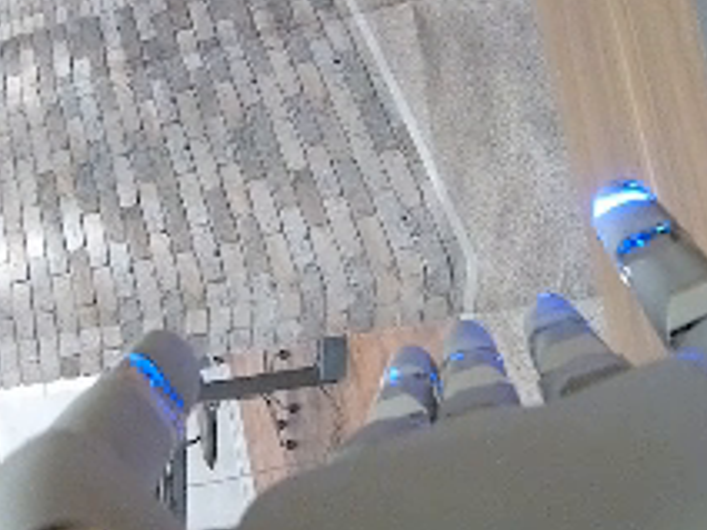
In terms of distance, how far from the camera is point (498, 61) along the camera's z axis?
54.8 cm

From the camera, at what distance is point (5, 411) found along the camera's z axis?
61.1 cm

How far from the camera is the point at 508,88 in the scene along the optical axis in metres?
0.547

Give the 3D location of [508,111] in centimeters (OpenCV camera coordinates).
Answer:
(10.9, -10.4, 54.8)

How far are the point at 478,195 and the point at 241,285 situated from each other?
193 mm

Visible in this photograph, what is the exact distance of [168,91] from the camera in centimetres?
58.7

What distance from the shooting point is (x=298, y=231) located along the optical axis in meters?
0.576

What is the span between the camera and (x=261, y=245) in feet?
1.904

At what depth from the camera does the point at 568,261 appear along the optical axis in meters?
0.544

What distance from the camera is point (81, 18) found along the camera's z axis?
597 mm

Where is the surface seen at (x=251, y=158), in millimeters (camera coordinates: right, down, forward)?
(-84, -79, 580)

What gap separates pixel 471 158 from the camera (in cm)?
55.4

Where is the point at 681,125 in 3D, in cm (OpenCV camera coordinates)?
(12.1, -4.9, 29.2)

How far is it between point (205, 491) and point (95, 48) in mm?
348

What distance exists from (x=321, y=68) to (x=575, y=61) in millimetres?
203
